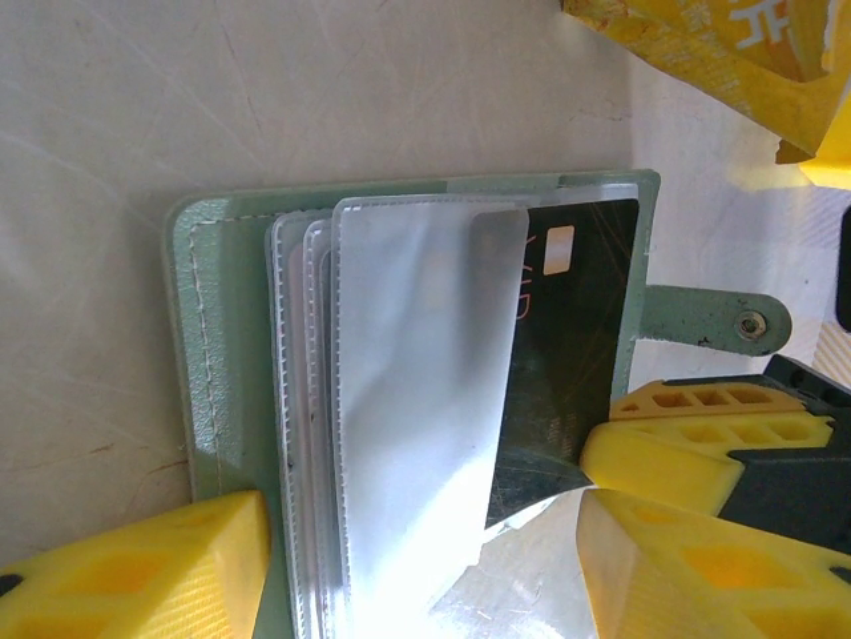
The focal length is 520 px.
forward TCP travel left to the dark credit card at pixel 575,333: 4.8 cm
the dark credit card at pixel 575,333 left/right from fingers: right: 3.9 cm
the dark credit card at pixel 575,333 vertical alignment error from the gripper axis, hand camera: up: 1.2 cm
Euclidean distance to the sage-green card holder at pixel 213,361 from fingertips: 4.5 cm
